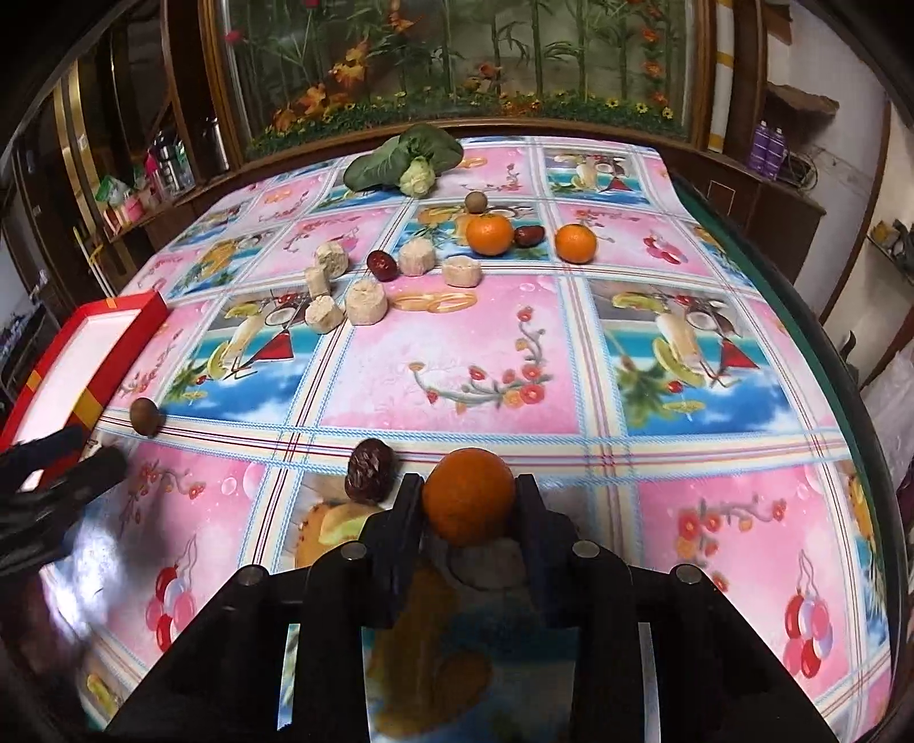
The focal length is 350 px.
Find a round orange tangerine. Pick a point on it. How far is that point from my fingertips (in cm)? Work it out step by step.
Where the fingertips would meet: at (468, 489), depth: about 12.9 cm
Round orange tangerine: at (469, 495), depth: about 9.8 cm
Forward = object depth - fingertip depth = 9.8 - 12.9 = -3.1 cm
Right of the fingertips: about 0.0 cm
Down from the fingertips: about -0.7 cm
Total distance = sqrt(forward^2 + right^2 + down^2) = sqrt((-3.1)^2 + 0.0^2 + (-0.7)^2) = 3.2 cm
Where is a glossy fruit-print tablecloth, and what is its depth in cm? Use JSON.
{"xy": [457, 366], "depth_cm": 18.0}
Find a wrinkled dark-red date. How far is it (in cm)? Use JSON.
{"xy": [369, 469], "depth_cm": 12.9}
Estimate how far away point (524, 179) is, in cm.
37.0
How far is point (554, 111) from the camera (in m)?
0.88
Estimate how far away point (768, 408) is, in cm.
14.8
